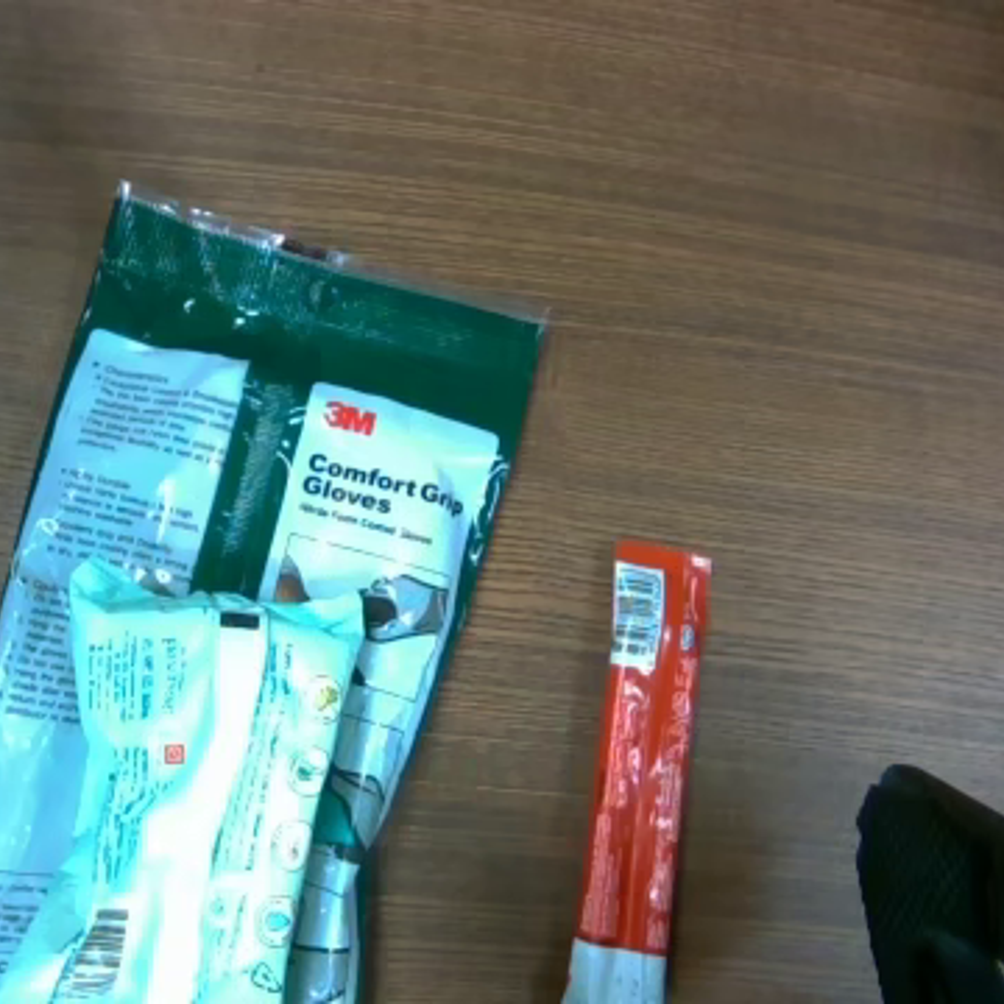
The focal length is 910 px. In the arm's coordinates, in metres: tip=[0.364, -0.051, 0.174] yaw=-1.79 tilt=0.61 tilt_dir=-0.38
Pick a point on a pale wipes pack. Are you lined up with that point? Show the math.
Pale wipes pack: at (179, 810)
Spot straight below the gripper: (324, 709)
Gap right in the picture: about -0.037 m
Gap up in the picture: about -0.026 m
Picture right, in the arm's axes = (cos(yaw), sin(yaw)) = (cos(-1.79), sin(-1.79)) = (-0.217, -0.976)
Picture up, in the arm's axes = (-sin(yaw), cos(yaw)) = (0.976, -0.217)
Move = gap right * picture right + gap up * picture up = -0.037 * (-0.217, -0.976) + (-0.026) * (0.976, -0.217) = (-0.017, 0.042) m
Goal = tip + move = (0.364, -0.051) + (-0.017, 0.042) = (0.347, -0.009) m
Length of the move = sqrt((-0.017)^2 + 0.042^2) = 0.045 m
Lined up (within 0.02 m)? 0.045 >= 0.02, so no
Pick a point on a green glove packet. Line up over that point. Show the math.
Green glove packet: at (305, 531)
Spot straight below the gripper: (324, 709)
Gap right in the picture: about -0.006 m
Gap up in the picture: about 0.050 m
Picture right, in the arm's axes = (cos(yaw), sin(yaw)) = (cos(-1.79), sin(-1.79)) = (-0.217, -0.976)
Picture up, in the arm's axes = (-sin(yaw), cos(yaw)) = (0.976, -0.217)
Move = gap right * picture right + gap up * picture up = -0.006 * (-0.217, -0.976) + 0.050 * (0.976, -0.217) = (0.050, -0.005) m
Goal = tip + move = (0.364, -0.051) + (0.050, -0.005) = (0.414, -0.056) m
Length of the move = sqrt(0.050^2 + (-0.005)^2) = 0.050 m
Lined up to begin with (within 0.02 m)? 0.050 >= 0.02, so no
